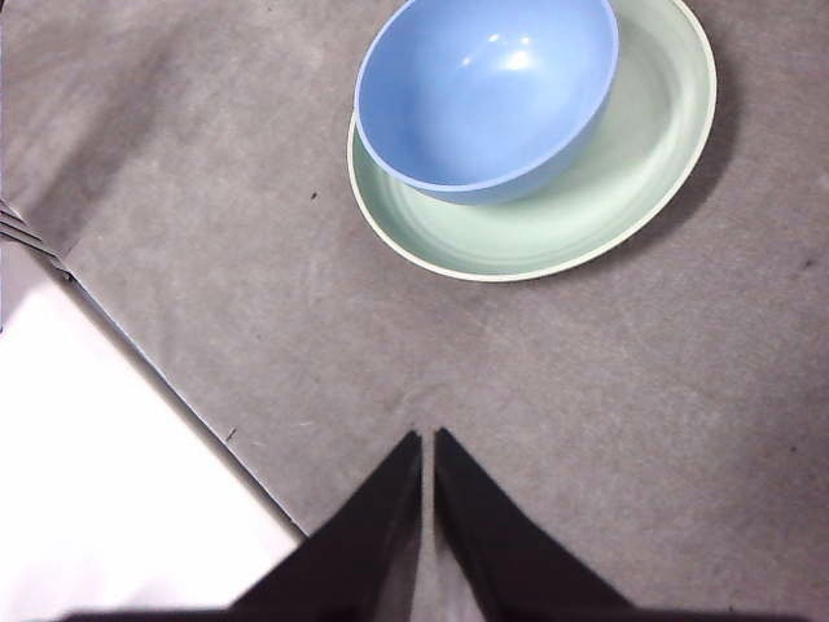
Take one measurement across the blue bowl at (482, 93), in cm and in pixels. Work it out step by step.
True size ≈ 13.3 cm
Opposite edges: (355, 101), (604, 101)
Apparent size = 604 - 355 = 249 px
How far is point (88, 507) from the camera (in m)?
0.367
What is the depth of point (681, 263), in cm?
28.8
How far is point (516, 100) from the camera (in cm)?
34.7
